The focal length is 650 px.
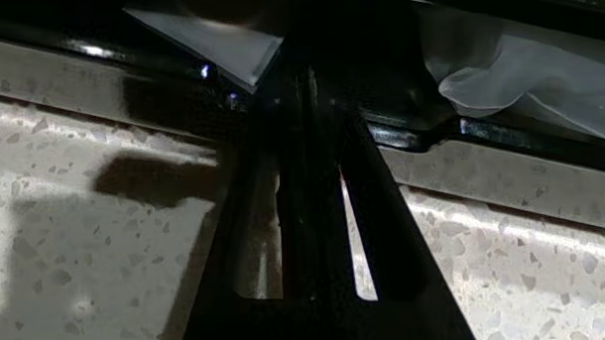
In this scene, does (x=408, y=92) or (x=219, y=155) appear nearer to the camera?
(x=408, y=92)

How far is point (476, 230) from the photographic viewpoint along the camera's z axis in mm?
173

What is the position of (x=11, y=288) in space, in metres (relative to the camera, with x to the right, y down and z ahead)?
(-0.072, 0.029, 0.155)

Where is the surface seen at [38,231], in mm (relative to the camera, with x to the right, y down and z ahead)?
(-67, 16, 159)

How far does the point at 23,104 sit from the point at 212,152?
5.2cm

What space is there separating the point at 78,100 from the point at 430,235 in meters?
0.09

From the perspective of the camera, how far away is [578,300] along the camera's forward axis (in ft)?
0.56

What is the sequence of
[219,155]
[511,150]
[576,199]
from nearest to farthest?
[511,150] < [576,199] < [219,155]

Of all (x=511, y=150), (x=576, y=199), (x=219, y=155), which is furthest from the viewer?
(x=219, y=155)

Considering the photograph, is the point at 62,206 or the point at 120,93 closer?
the point at 120,93

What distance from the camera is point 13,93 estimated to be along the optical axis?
0.481ft

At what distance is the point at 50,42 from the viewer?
4.42 inches

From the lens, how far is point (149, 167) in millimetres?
165

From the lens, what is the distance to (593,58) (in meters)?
0.14

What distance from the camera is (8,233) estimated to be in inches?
6.22

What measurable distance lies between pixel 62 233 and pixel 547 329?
124 millimetres

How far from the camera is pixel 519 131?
12.5cm

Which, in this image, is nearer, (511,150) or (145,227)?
(511,150)

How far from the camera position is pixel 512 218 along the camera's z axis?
174 mm

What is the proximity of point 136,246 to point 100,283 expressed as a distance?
1.3 cm

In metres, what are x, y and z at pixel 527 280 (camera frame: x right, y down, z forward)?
(0.057, 0.028, 0.171)

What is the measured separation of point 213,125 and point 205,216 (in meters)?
0.03

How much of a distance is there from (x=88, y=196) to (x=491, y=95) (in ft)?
0.33
